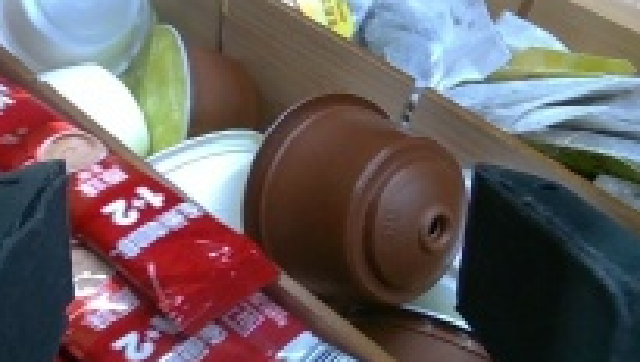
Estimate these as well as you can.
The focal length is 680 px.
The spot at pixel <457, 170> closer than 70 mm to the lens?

no

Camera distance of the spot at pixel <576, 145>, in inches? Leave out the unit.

7.3

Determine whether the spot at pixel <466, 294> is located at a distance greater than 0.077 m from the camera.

yes

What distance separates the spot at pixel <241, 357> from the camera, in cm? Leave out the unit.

12.3

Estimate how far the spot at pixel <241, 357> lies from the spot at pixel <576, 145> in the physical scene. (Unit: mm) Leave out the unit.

107

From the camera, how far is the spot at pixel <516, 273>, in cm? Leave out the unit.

9.0

